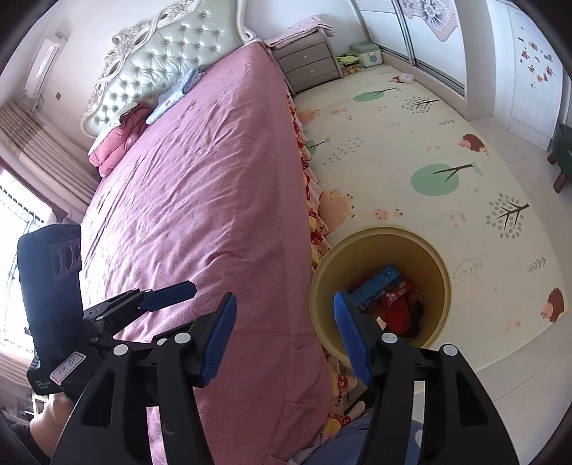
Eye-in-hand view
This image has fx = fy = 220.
(1) I'm trying to tell which is farther from the camera, point (406, 167) or point (308, 72). Reply in plain English.
Solution: Between point (406, 167) and point (308, 72), the object deeper in the scene is point (308, 72).
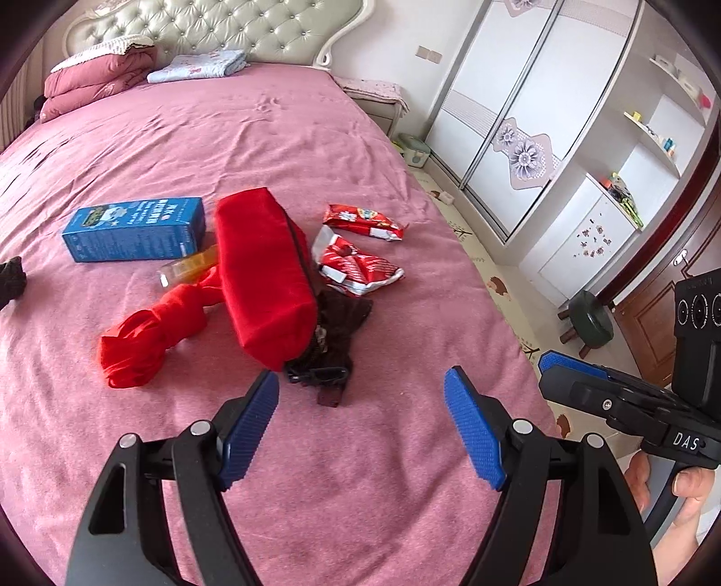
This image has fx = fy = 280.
(2) I'm trying to tell which is farther from the camera, point (244, 131) or point (487, 204). Reply in plain English.
Solution: Between point (244, 131) and point (487, 204), the object deeper in the scene is point (487, 204).
